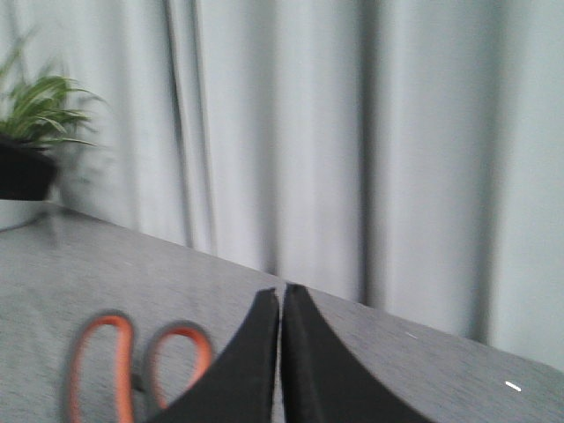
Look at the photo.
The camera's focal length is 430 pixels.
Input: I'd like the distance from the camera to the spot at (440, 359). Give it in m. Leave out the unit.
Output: 0.439
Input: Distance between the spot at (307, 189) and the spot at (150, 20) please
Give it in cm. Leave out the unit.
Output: 36.3
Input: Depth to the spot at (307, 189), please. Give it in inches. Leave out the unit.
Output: 23.2
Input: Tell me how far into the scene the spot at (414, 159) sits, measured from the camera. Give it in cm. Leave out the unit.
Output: 46.0
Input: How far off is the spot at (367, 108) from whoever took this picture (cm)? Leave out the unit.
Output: 51.4
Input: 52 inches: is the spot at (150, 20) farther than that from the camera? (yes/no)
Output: No
